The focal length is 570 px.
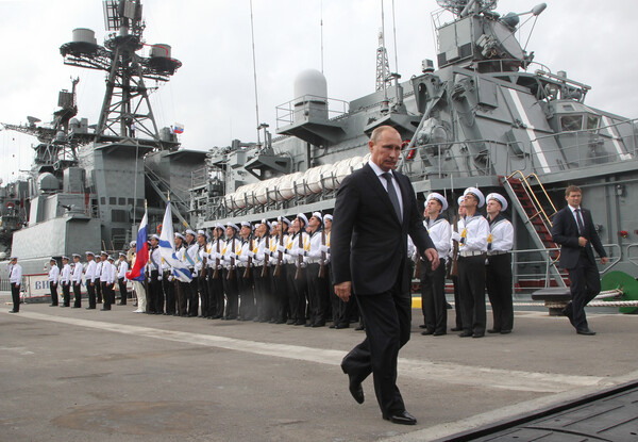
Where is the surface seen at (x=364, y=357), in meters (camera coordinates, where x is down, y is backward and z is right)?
(0.80, -3.38, 0.27)

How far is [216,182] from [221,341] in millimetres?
16786

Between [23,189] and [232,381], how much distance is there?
35388 millimetres

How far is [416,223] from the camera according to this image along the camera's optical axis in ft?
11.8

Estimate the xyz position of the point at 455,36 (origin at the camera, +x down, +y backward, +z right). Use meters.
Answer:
(-5.76, -17.95, 4.28)

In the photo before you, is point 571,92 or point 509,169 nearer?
point 509,169

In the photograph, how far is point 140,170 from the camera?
31062 mm

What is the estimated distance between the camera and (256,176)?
2141cm

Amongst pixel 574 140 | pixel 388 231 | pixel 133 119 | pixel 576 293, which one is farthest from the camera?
pixel 133 119

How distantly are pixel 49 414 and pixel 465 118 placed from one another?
1288 cm

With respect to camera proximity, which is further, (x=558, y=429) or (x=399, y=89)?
(x=399, y=89)

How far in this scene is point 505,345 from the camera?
18.9 feet

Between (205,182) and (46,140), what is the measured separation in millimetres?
16798

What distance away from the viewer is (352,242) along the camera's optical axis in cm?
343

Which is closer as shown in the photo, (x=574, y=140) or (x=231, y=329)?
(x=231, y=329)

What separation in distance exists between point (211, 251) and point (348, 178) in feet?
26.8

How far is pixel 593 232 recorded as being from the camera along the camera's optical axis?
6.35 meters

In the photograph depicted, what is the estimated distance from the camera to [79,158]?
31344mm

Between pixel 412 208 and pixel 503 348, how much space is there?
2680 millimetres

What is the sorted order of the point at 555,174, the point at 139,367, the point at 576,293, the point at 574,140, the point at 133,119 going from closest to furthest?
1. the point at 139,367
2. the point at 576,293
3. the point at 555,174
4. the point at 574,140
5. the point at 133,119

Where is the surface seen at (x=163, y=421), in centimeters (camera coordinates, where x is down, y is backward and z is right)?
(109, -313, -85)

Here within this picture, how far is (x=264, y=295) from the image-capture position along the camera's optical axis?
10.2m

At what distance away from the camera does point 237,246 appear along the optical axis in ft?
35.0
